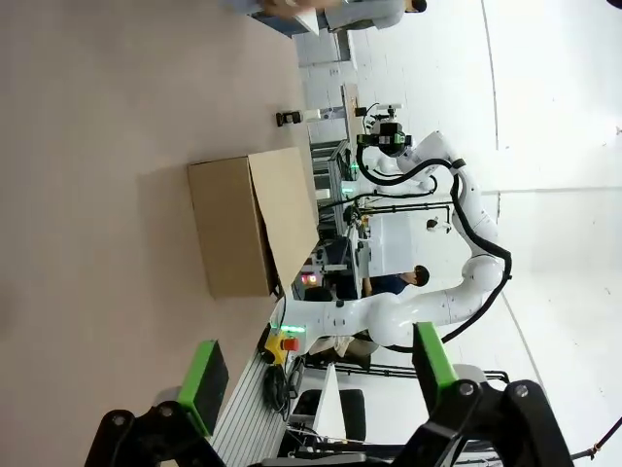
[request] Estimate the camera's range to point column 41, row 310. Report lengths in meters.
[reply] The camera is 0.201 m from point column 41, row 310.
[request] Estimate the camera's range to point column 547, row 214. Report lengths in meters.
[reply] The camera is 3.737 m from point column 547, row 214.
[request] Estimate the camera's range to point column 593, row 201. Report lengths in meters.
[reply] The camera is 3.492 m from point column 593, row 201.
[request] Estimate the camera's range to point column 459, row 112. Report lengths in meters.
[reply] The camera is 3.639 m from point column 459, row 112.
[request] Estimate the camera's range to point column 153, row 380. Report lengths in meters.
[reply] The camera is 0.324 m from point column 153, row 380.
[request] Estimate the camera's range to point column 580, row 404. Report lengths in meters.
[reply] The camera is 2.166 m from point column 580, row 404.
